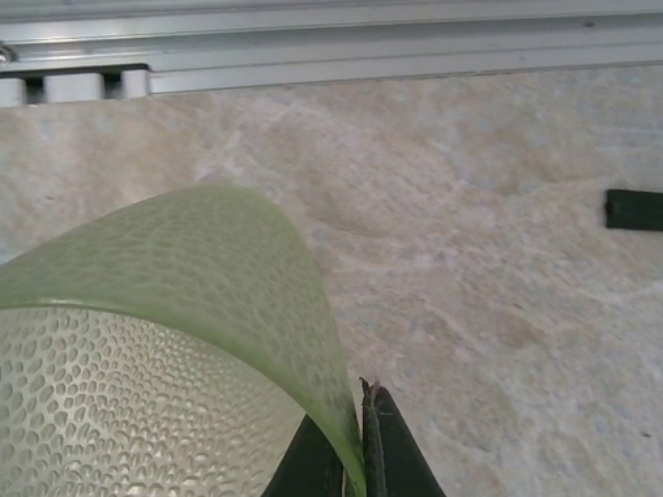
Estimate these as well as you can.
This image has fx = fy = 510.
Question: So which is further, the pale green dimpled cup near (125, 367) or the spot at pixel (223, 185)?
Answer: spot at pixel (223, 185)

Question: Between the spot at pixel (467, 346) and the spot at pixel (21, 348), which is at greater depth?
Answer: spot at pixel (467, 346)

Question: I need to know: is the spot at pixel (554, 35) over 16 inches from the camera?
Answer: No.

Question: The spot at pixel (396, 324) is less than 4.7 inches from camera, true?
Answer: No.

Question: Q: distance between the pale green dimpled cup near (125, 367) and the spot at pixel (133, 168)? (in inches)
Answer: 3.3

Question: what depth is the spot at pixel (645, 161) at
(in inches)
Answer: 8.2

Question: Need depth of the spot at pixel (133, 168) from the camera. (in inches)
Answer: 7.4

